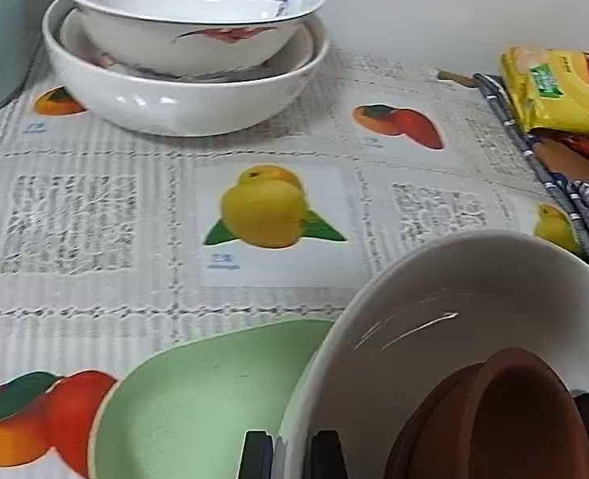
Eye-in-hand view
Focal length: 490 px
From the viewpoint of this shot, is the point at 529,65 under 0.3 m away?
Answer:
nope
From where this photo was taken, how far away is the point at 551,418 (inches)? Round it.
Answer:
about 5 in
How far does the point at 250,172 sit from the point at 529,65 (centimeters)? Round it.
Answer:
about 32 cm
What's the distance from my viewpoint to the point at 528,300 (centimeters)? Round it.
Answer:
about 13 cm
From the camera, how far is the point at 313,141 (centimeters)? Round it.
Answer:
about 35 cm
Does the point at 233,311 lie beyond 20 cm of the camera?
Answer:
yep
